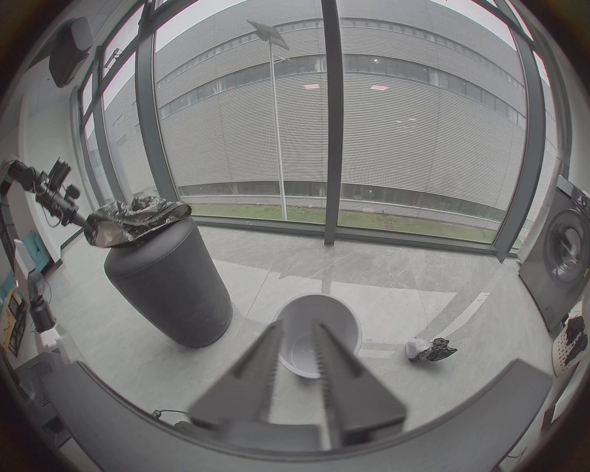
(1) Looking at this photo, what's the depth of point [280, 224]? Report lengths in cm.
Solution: ~110.8 cm.
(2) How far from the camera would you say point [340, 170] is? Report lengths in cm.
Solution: ~74.9 cm.
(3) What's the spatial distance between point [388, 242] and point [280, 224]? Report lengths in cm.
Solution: ~72.8 cm.
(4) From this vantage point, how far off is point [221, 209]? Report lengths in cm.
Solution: ~121.7 cm.
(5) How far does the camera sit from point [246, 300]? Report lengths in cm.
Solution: ~68.2 cm.
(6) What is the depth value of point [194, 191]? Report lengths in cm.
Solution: ~118.6 cm.
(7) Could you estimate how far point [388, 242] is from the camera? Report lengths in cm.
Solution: ~91.7 cm.
